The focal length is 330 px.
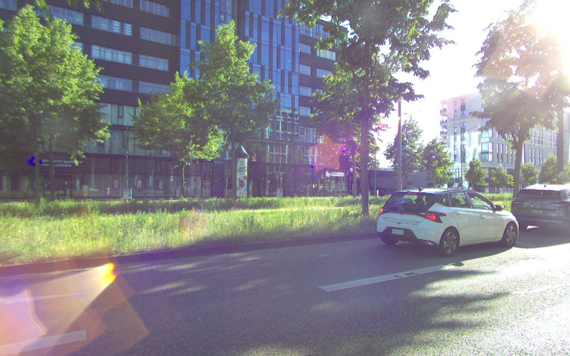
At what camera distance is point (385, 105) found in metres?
10.9

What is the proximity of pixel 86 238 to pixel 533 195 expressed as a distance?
43.1ft

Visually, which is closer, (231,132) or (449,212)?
(449,212)

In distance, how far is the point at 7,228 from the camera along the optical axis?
6.24 m

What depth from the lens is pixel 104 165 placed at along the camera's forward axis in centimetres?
3901

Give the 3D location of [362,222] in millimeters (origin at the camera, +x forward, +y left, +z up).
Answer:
(9957, -2295, -1276)

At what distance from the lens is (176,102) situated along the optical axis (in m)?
28.3

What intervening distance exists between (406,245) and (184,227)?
5373 mm

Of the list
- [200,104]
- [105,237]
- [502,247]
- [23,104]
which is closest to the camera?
[105,237]

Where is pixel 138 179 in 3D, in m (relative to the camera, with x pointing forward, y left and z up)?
(41.18, 18.23, -0.14)

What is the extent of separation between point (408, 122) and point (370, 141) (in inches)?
904

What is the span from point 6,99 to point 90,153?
85.1 ft

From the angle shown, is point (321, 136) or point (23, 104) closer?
point (23, 104)

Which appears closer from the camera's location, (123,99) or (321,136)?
(321,136)

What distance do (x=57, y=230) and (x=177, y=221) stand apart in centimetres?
252

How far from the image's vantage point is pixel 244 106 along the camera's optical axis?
20378 millimetres

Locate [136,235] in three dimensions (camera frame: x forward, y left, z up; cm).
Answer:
(696, 314, -118)

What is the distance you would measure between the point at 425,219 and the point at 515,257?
1988mm

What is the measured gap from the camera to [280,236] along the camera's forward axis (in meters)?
8.10

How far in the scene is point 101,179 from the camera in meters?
38.9

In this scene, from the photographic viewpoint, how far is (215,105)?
20.0 meters

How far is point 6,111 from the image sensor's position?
14.3 metres

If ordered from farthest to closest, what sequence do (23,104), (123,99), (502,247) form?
(123,99), (23,104), (502,247)
